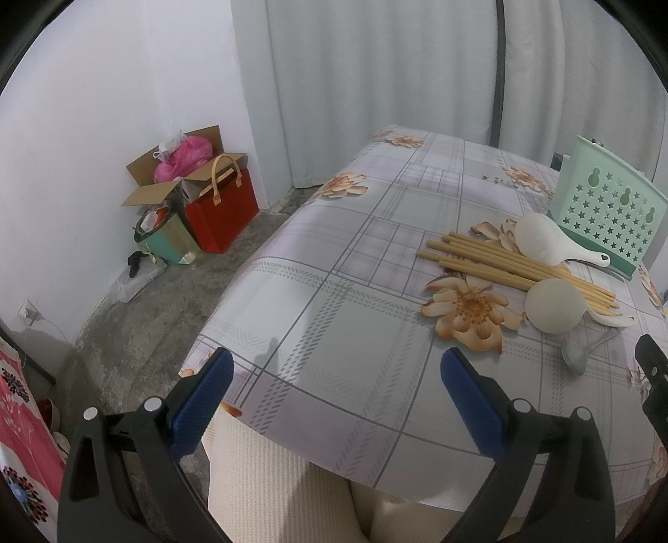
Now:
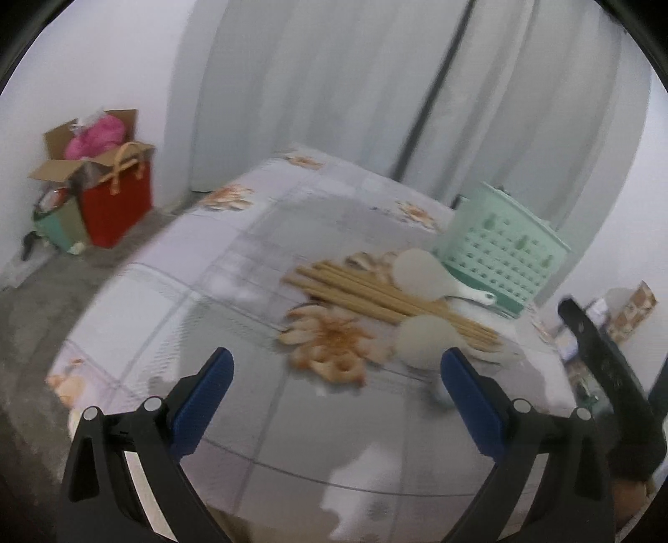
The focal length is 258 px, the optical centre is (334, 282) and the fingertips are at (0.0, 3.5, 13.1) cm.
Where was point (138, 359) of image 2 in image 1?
[281, 344]
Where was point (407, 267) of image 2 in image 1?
[527, 233]
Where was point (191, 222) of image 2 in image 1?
[313, 212]
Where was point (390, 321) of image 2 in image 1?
[520, 287]
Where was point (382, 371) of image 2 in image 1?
[517, 337]
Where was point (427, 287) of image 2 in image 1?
[548, 251]
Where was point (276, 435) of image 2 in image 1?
[423, 405]
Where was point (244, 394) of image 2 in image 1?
[392, 368]
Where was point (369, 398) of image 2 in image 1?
[507, 364]
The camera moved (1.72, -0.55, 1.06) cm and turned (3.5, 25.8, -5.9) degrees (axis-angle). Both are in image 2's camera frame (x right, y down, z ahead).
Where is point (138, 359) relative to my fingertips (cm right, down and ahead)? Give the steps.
Match in image 1: (281, 344)
Lens distortion: too large to triangulate
Depth by eye ≈ 13.2 cm
Right of the camera ≈ -13.4 cm
Down from the camera ≈ 5.2 cm
From the fingertips = (right, down, depth) - fingertips = (-13.4, 5.2, 13.2) - (0.0, 3.5, 13.1) = (-13.4, 1.7, 0.1) cm
If I closed now, would that point be between the fingertips? no
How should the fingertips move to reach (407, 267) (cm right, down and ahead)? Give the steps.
Match in image 1: (527, 233)
Lens distortion: too large to triangulate
Depth by eye ≈ 29.3 cm
Right of the camera ≈ 8.6 cm
Down from the camera ≈ -1.8 cm
From the fingertips = (right, down, depth) - fingertips = (8.6, -1.8, 29.3) - (0.0, 3.5, 13.1) = (8.6, -5.3, 16.2) cm
If I closed now, would that point be between the fingertips? no
